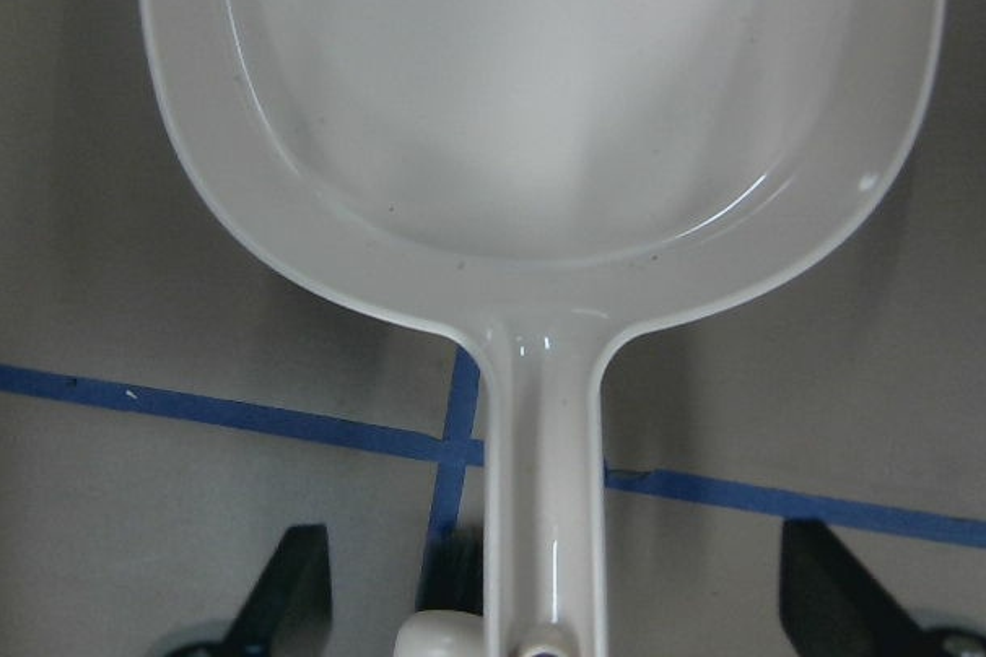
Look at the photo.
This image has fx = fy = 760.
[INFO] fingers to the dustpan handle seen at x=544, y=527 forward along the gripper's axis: 0.031m
